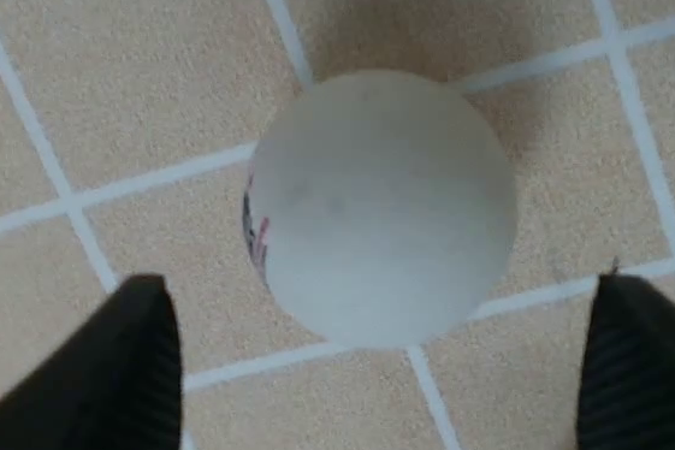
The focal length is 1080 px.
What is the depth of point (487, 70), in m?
0.169
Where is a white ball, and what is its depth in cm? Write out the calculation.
Position in the image: (380, 196)
Edges: (380, 71), (380, 347)
Size in pixels = 347 - 71 = 276 px
Actual size ≈ 3.8 cm
Distance from the camera = focal length · actual size / size in pixels = 1080 · 3.8 / 276 = 14.9 cm
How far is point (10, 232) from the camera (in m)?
0.192
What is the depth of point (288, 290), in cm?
14.8
